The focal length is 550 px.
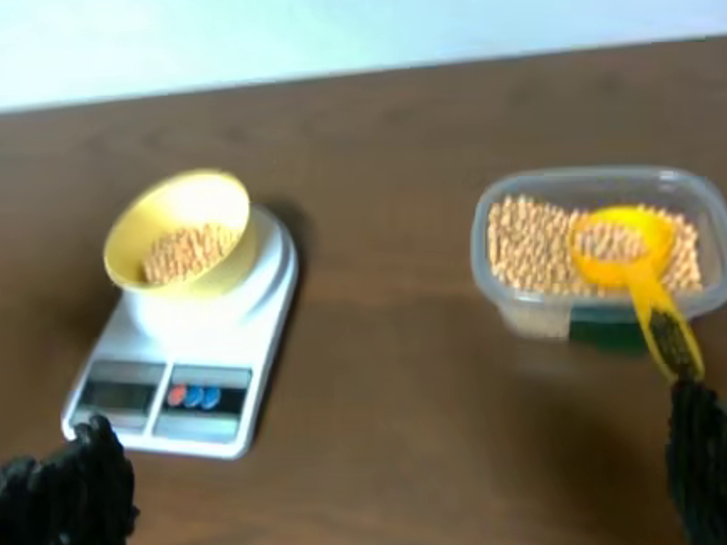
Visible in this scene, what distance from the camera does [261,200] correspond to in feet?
1.823

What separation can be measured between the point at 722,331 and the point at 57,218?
646 mm

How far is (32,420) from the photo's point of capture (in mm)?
446

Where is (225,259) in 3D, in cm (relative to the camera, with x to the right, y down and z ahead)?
(-9.9, -1.0, 39.5)

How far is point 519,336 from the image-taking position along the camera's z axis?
397mm

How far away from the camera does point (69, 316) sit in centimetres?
51.2

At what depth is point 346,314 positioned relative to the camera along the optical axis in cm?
44.4

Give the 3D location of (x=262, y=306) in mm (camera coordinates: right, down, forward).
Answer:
(-79, 26, 434)

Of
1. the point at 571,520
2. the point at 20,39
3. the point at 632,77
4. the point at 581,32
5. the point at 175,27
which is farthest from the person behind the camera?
the point at 20,39

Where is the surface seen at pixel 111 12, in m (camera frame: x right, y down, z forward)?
(-0.308, -0.319, 0.663)

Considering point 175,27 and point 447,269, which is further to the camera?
point 175,27

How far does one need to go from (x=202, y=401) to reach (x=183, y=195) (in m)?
0.175

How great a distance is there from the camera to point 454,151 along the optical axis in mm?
541

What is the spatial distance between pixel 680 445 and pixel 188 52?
73.1 cm

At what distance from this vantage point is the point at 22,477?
0.077m

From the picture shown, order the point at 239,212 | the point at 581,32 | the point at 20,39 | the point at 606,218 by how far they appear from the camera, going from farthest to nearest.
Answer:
the point at 20,39 → the point at 581,32 → the point at 239,212 → the point at 606,218

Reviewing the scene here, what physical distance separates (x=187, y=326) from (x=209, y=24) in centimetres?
41.6

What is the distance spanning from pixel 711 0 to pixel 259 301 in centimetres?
55.4

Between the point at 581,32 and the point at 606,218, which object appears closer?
the point at 606,218

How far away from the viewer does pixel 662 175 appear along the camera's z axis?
364mm

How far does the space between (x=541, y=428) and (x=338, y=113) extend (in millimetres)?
420

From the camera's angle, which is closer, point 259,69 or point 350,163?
point 350,163

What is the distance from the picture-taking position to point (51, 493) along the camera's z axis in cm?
7.9
